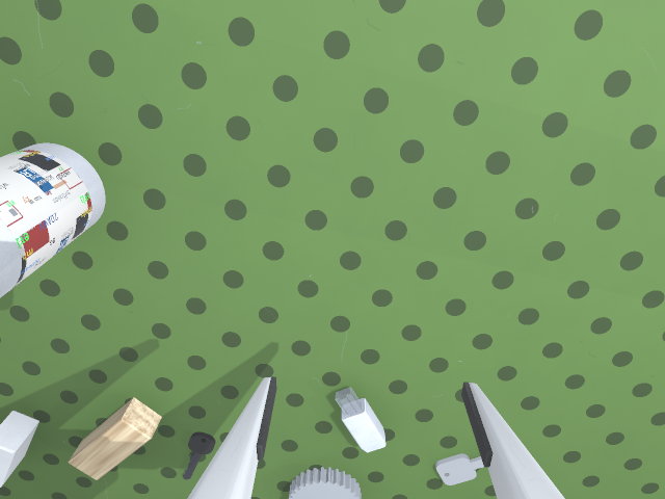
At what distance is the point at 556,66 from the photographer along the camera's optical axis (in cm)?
21.6

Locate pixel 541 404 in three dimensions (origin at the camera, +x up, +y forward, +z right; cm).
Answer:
(-10.4, 30.8, 14.0)

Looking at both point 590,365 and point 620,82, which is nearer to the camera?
point 620,82

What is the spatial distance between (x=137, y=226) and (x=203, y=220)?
1.50 inches

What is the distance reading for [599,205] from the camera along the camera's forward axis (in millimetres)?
245

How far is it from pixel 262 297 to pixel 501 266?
141 mm

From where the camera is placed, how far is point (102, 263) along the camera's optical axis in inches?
10.71

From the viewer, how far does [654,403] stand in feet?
0.998

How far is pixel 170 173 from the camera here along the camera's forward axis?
24.6cm

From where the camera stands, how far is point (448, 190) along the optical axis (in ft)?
0.802

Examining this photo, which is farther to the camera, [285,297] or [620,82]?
[285,297]

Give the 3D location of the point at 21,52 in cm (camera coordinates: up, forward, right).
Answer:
(9.5, 22.2, -15.0)

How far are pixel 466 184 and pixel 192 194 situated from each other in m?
0.147

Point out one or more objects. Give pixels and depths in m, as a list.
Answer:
- block (115, 439): 0.308 m
- plug (361, 420): 0.301 m
- key (458, 469): 0.334 m

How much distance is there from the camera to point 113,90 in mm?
228

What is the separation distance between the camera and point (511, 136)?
23.1 centimetres

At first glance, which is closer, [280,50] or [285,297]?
[280,50]

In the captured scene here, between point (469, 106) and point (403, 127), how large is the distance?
33mm
